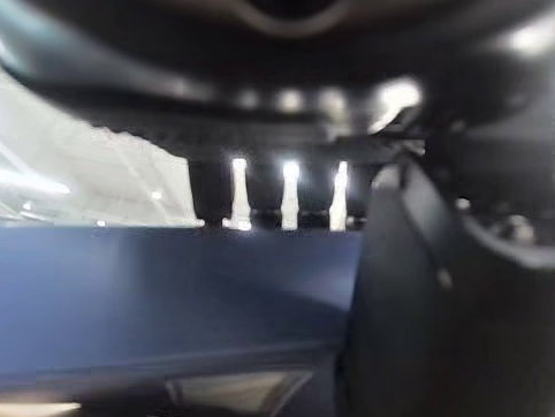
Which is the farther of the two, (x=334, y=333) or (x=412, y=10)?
(x=334, y=333)

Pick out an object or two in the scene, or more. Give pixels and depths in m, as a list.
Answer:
- folder (115, 294): 0.063 m

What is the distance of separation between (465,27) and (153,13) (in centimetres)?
3.7

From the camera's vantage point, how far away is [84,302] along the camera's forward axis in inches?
2.42

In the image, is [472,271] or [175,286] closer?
[472,271]

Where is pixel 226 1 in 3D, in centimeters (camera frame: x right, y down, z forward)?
(-0.6, -2.4, 4.0)

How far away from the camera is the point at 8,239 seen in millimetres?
68

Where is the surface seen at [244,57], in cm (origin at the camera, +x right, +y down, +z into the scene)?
(-0.4, -1.8, 4.2)

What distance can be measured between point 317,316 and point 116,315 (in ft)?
0.117

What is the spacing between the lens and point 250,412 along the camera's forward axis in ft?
0.396

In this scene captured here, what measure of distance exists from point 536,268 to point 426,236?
11mm

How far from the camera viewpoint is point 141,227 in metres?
0.074

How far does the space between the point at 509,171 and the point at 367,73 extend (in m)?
0.021

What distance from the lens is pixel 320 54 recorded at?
4.2cm

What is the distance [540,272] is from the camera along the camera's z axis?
34 mm

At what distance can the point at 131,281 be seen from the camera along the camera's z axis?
0.214ft

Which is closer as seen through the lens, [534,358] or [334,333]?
[534,358]

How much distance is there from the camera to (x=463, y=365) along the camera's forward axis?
1.56 inches
